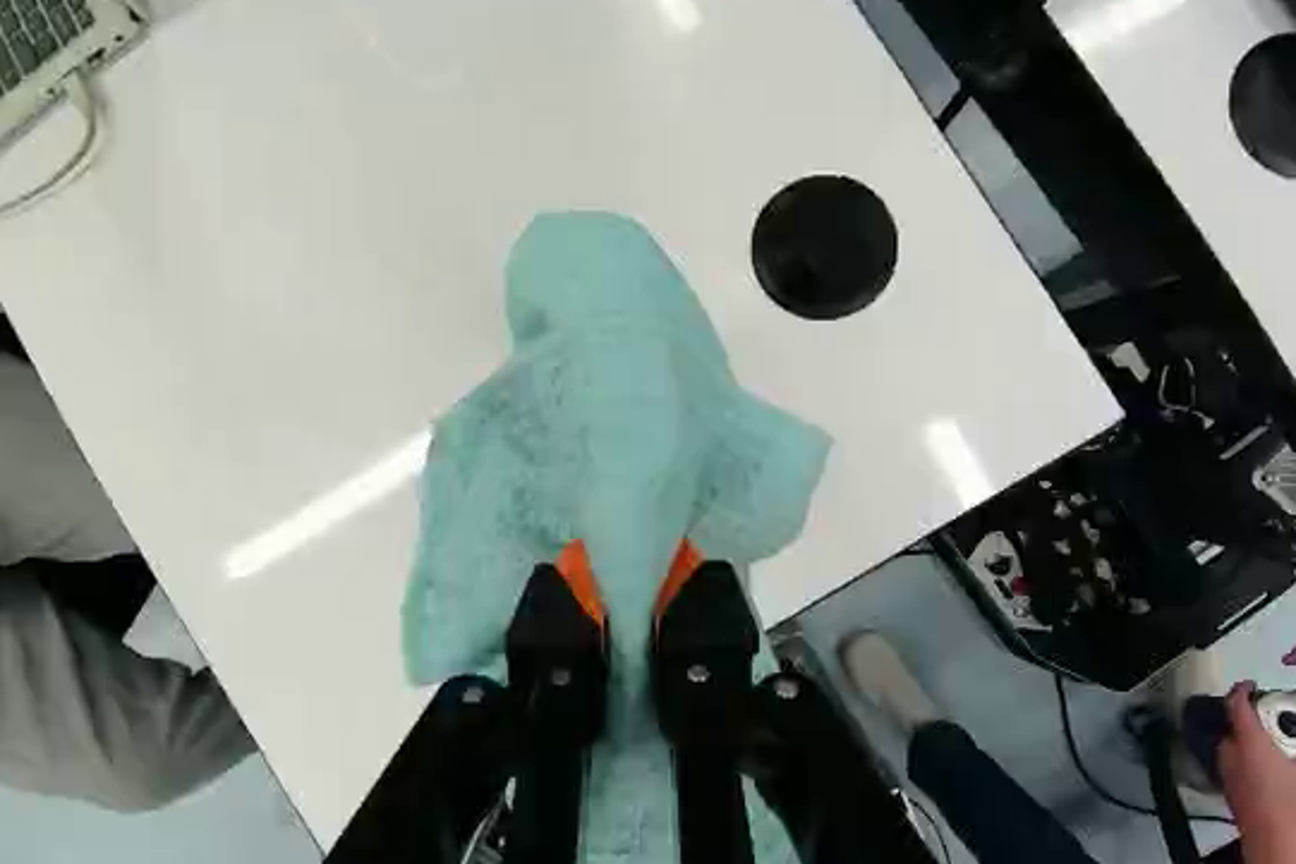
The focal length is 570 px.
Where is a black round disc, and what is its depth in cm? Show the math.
Position in the image: (825, 245)
Edges: (751, 247), (897, 247)
Apparent size = 897 - 751 = 146 px
Actual size: about 8.8 cm
Distance from the camera = focal length * actual size / apparent size = 570 * 8.8 / 146 = 34.4 cm
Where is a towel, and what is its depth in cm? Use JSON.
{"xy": [624, 412], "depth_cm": 15.3}
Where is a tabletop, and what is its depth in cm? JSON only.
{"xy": [300, 257], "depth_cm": 37.7}
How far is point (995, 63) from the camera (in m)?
0.35
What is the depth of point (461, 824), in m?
0.11
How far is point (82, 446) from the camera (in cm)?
39.3
